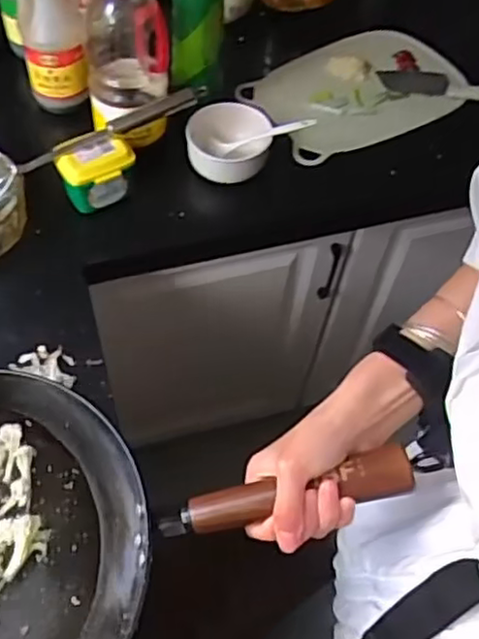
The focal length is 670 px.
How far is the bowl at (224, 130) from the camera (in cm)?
91.2
